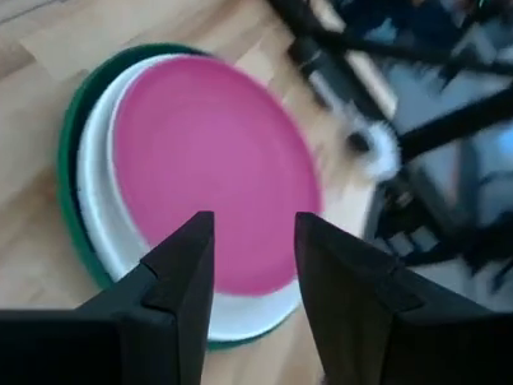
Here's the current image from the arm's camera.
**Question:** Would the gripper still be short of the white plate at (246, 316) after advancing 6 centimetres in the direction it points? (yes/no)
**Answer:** Yes.

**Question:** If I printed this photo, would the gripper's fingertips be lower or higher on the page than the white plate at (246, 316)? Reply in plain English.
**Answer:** The gripper's fingertips are higher in the photo.

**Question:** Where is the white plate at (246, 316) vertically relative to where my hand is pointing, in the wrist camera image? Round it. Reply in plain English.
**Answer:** You need 14 centimetres down.

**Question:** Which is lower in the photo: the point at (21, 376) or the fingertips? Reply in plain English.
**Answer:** In the photo, the point at (21, 376) appears lower than the fingertips.

